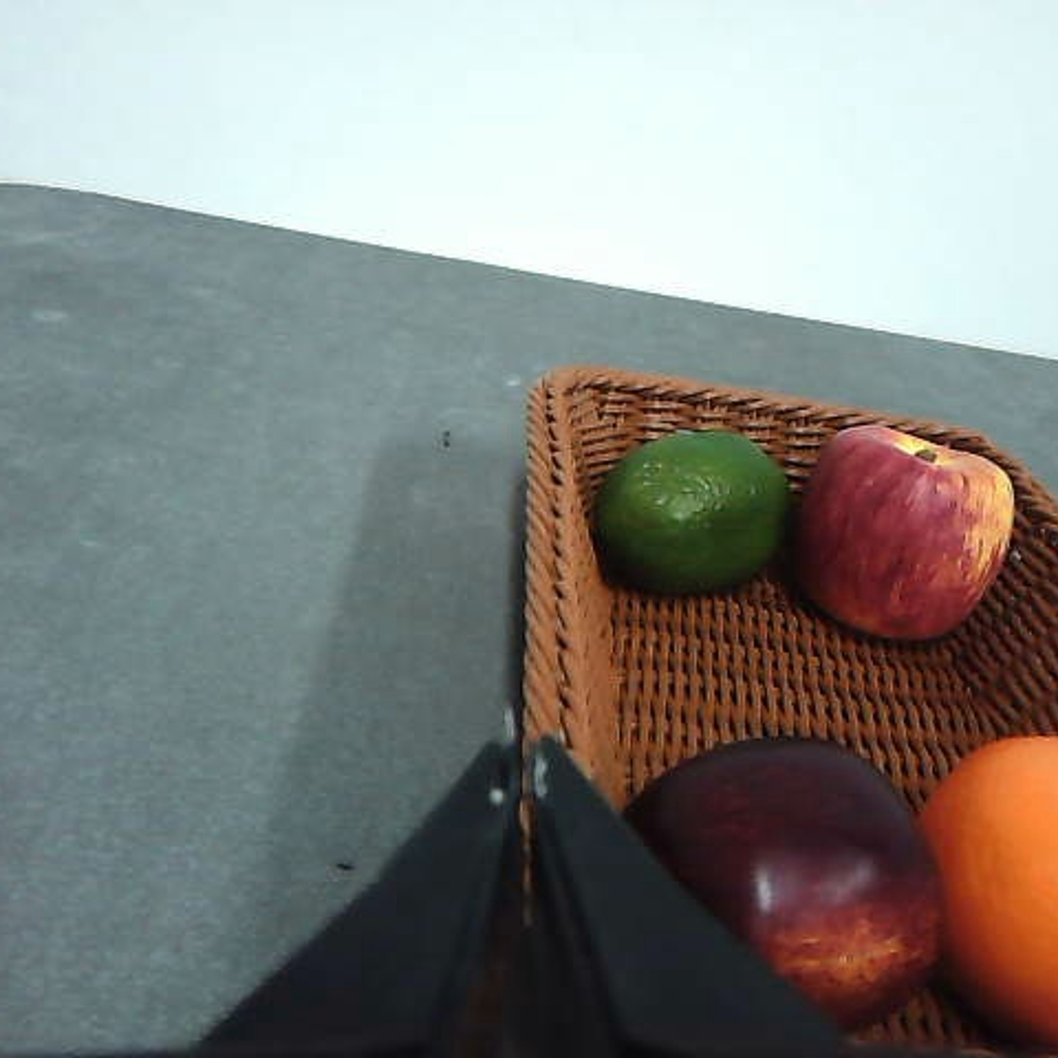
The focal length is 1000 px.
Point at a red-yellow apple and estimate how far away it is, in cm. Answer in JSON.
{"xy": [907, 516], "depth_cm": 33.2}
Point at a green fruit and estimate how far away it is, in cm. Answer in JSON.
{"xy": [691, 508], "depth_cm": 33.7}
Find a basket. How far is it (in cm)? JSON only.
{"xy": [642, 682], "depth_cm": 32.4}
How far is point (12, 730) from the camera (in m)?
0.277
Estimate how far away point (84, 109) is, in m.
0.668
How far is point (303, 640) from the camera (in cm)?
33.0
